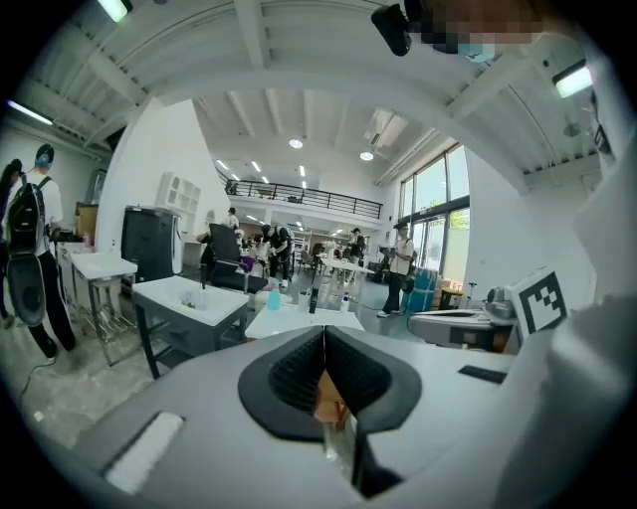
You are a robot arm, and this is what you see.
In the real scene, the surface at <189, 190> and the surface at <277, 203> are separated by 361 cm, point to point.
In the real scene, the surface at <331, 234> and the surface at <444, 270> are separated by 463 cm, point to point.
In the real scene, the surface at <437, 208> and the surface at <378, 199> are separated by 312 cm, point to point.
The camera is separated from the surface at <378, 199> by 634 cm.
